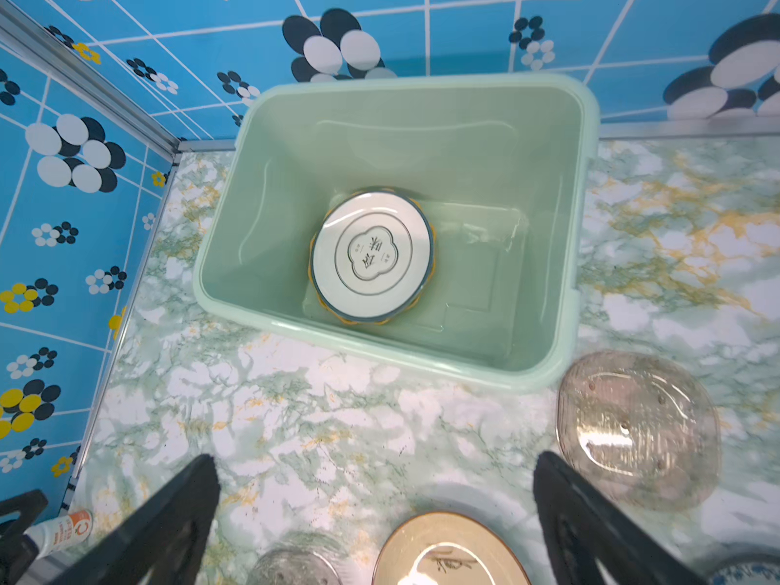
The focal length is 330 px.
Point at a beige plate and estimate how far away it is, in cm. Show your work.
Location: (442, 549)
Edges: (382, 548), (509, 548)
Size in pixels = 509 - 382 = 127 px
True size ≈ 13.8 cm
Depth = focal length * true size / size in pixels = 330 * 13.8 / 127 = 35.9 cm
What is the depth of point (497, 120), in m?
0.33
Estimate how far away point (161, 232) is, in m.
0.65
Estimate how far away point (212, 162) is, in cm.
65.9
